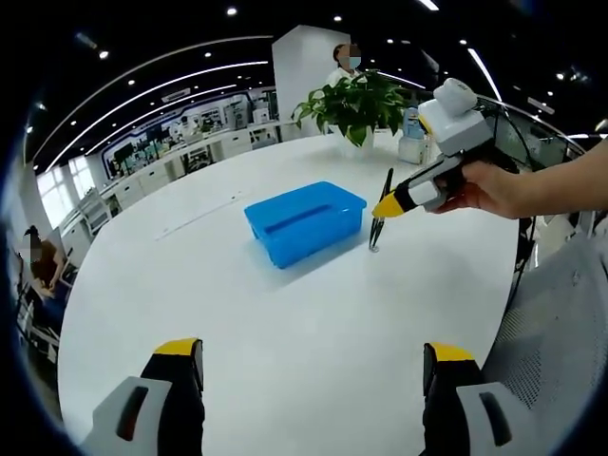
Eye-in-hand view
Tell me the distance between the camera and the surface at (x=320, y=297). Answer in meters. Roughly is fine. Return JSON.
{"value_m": 0.24}
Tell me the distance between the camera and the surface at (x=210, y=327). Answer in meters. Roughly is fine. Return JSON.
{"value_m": 0.21}
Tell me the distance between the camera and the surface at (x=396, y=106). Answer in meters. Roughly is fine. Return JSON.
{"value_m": 0.50}
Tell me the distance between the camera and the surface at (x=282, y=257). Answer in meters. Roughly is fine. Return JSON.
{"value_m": 0.27}
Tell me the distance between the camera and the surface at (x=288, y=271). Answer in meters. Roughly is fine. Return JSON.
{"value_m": 0.28}
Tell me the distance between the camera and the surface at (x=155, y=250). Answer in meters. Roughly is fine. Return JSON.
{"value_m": 0.35}
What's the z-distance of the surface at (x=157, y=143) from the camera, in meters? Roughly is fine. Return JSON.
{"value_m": 3.25}
